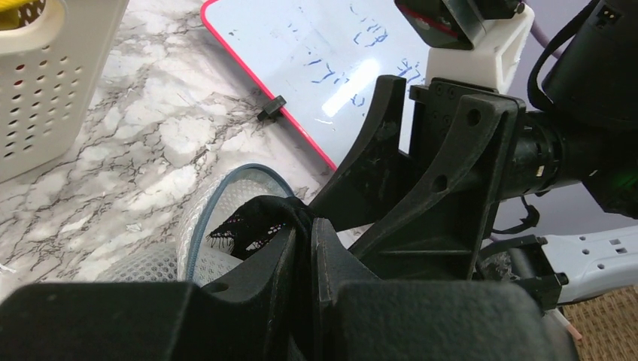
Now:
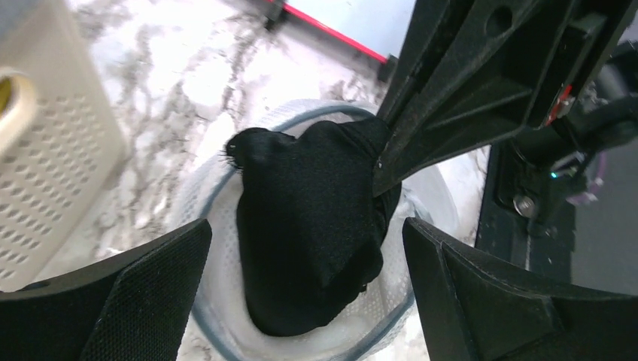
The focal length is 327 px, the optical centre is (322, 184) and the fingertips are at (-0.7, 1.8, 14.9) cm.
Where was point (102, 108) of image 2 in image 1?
[84, 98]
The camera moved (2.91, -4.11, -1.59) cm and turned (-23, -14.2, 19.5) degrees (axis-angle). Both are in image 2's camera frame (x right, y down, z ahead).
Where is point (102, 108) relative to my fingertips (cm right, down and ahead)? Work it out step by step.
Match in image 1: (84, 98)
Lens distortion: small
Without the rotation = (84, 98) rotated by (23, 14.2, -19.5) degrees = (132, 40)
Parallax in y = 40 - 108 = -68 px
Pixels from centre = 40 - 184 = -144 px
Depth = (focal length · move down - pixels from centre · move ahead) / parallax = (327 · (-4.11) - (-144) · (-1.59)) / (-68) = (-1343.97 - 228.96) / (-68) = -1572.93 / (-68) = 23.1 cm
Right of the camera ≈ -15.7 cm
Down from the camera ≈ -5.4 cm
Offset = (right, down, depth) - fingertips = (-15.7, -5.4, 23.1) - (-0.7, 1.8, 14.9) = (-15.0, -7.2, 8.2) cm
Between the fingers? no
